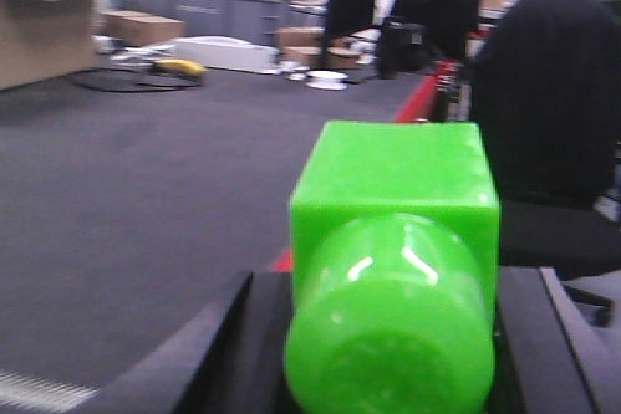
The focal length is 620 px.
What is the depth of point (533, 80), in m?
2.046
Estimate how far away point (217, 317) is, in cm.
9.9
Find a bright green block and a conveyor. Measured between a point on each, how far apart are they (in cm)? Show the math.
Bright green block: pixel (396, 238), depth ≈ 8.9 cm
Conveyor: pixel (136, 177), depth ≈ 102.4 cm
Gap across the image ≈ 41.5 cm
Depth gap = 102.4 - 8.9 = 93.5 cm
Total distance = sqrt(gap across the image^2 + depth gap^2) = sqrt(41.5^2 + 93.5^2) = 102.3 cm
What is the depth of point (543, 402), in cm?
8.1
